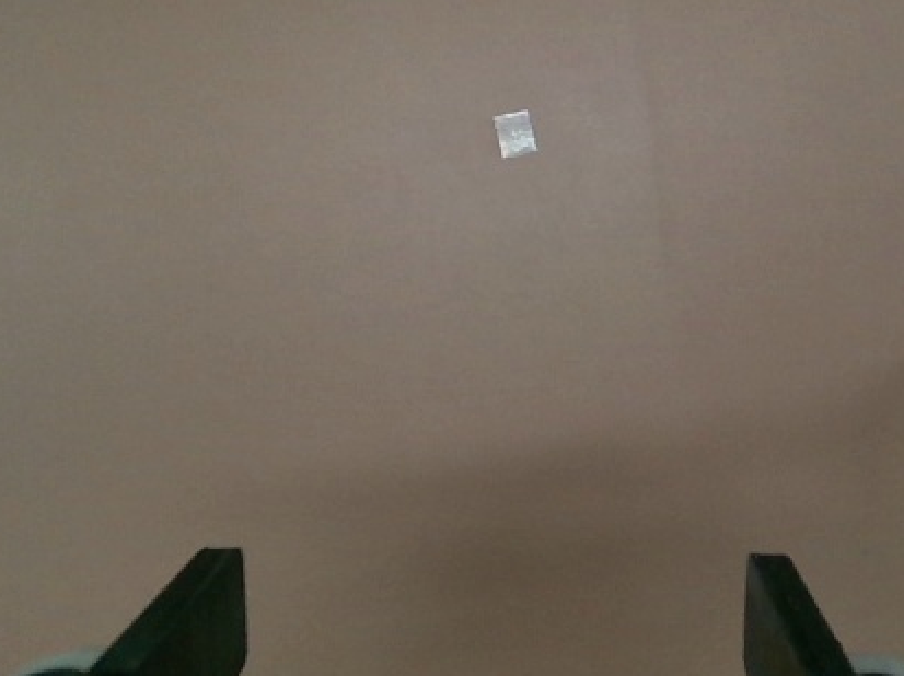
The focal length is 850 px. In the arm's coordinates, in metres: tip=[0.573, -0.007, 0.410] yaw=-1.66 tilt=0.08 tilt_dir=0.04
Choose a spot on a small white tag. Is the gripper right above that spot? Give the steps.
Small white tag: at (513, 127)
Going straight down, the gripper lands at: (544, 339)
Error right in the picture ≈ -0.018 m
Error up in the picture ≈ 0.142 m
Picture right, in the arm's axes = (cos(yaw), sin(yaw)) = (cos(-1.66), sin(-1.66)) = (-0.089, -0.996)
Picture up, in the arm's axes = (-sin(yaw), cos(yaw)) = (0.996, -0.089)
Move = error right * picture right + error up * picture up = -0.018 * (-0.089, -0.996) + 0.142 * (0.996, -0.089) = (0.143, 0.005) m
New position = tip + move = (0.573, -0.007) + (0.143, 0.005) = (0.716, -0.002) m
Distance to move = sqrt(0.143^2 + 0.005^2) = 0.143 m
Lined up (within 0.02 m)? 0.143 >= 0.02, so no
